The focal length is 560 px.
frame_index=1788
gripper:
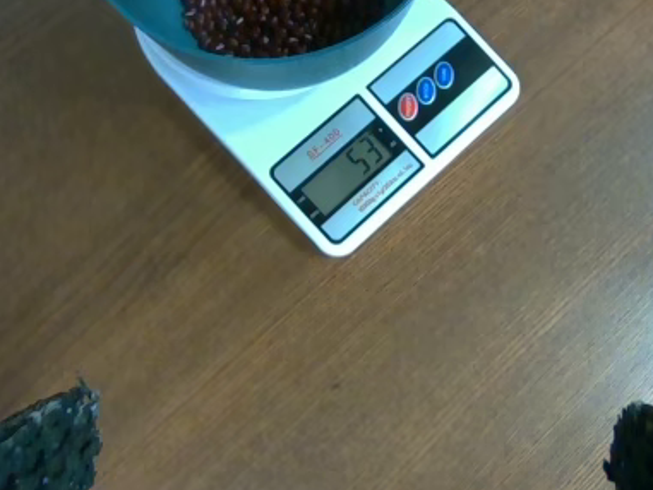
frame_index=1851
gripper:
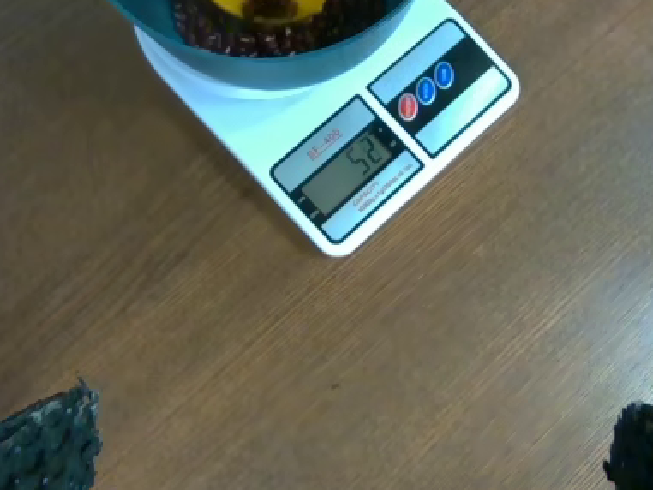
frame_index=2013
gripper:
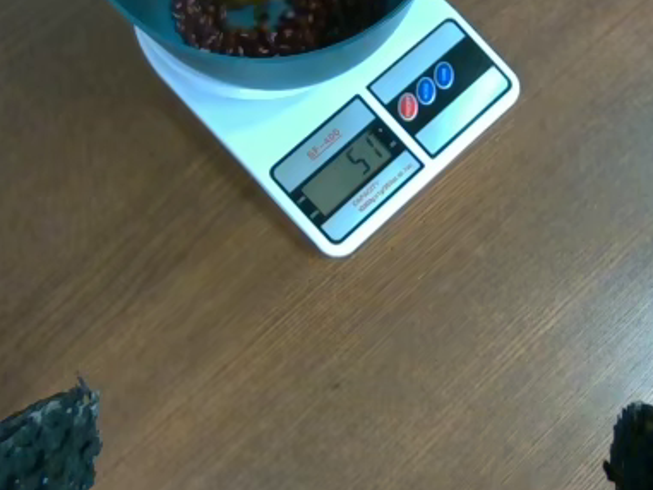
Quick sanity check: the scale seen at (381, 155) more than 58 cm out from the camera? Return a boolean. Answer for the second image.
false
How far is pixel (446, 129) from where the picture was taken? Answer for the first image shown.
Seen from the camera, pixel (446, 129) lies at a depth of 31.3 cm.
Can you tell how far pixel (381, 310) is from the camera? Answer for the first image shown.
Seen from the camera, pixel (381, 310) lies at a depth of 31.1 cm.
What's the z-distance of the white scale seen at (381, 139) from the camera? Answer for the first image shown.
The camera sees the white scale seen at (381, 139) at a depth of 31.1 cm.
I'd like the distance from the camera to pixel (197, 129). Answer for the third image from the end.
The estimated depth of pixel (197, 129) from the camera is 33.7 cm.
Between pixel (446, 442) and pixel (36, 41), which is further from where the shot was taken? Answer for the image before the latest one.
Between pixel (36, 41) and pixel (446, 442), the object deeper in the scene is pixel (36, 41).
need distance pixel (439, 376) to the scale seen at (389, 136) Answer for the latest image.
The Euclidean distance from pixel (439, 376) to the scale seen at (389, 136) measures 13.6 cm.
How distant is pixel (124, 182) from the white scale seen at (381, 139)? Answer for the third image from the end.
A string stretched from the white scale seen at (381, 139) to pixel (124, 182) would measure 15.2 cm.
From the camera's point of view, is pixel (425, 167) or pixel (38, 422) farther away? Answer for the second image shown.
For pixel (38, 422) versus pixel (425, 167), the deeper object is pixel (425, 167).
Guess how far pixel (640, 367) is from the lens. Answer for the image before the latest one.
In camera coordinates, pixel (640, 367) has a depth of 29.8 cm.
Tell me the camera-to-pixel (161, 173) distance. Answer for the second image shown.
Looking through the camera, pixel (161, 173) is about 33.3 cm away.
